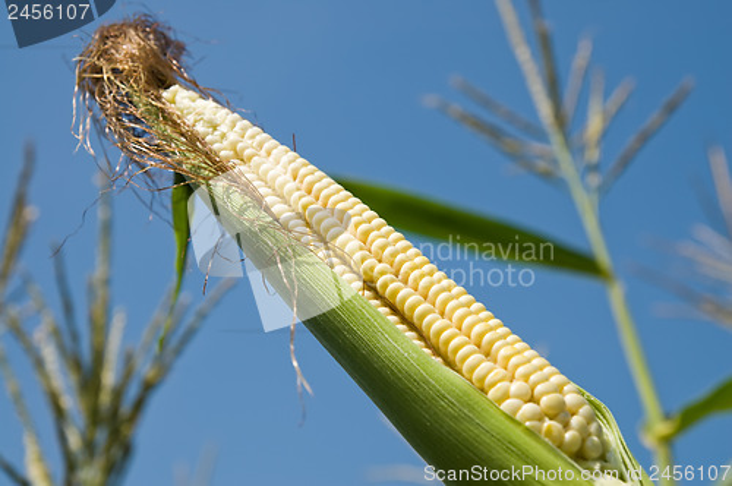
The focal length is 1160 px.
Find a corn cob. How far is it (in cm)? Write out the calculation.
Position in the image: (401, 278)
Edge pixels: (173, 85), (603, 454)
Apparent size = √((603 - 173)² + (454 - 85)²) = 567 px
Physical size ≈ 18.0 cm
Distance = focal length × physical size / apparent size = 1160 × 18.0 / 567 = 36.8 cm
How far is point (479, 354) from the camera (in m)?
0.35
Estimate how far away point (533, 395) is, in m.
0.34
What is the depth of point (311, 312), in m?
0.36
